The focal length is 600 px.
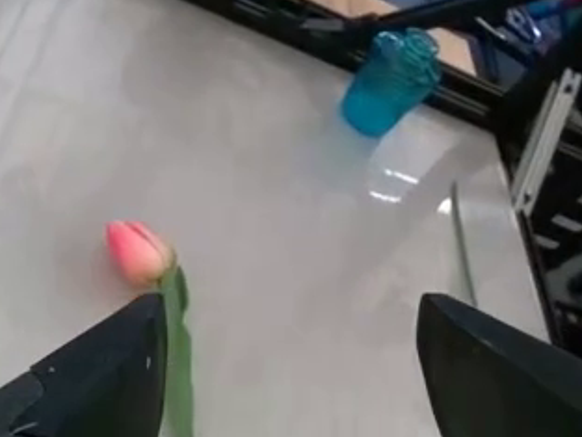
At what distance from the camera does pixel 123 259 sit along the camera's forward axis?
358 millimetres

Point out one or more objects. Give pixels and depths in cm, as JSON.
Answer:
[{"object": "pink tulip", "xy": [134, 251], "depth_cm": 35.6}]

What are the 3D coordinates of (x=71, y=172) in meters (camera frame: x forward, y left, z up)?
(0.406, 0.153, 0.032)

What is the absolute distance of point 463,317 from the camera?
0.313ft

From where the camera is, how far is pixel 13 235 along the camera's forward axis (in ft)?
1.172

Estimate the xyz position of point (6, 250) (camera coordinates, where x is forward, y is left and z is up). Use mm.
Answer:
(349, 172, -19)

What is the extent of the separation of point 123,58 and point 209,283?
0.218 m

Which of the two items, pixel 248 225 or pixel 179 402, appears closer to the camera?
pixel 179 402

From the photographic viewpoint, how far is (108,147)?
0.434 metres

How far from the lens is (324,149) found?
1.810ft

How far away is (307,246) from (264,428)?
152 millimetres

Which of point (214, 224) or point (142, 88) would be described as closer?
point (214, 224)

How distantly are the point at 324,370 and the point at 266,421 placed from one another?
0.195 ft

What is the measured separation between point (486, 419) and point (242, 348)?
1.030ft

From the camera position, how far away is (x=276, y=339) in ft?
1.328

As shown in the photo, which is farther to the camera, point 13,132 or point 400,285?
point 400,285

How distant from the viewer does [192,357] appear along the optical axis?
36.6 centimetres

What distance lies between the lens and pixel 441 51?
29.91 inches
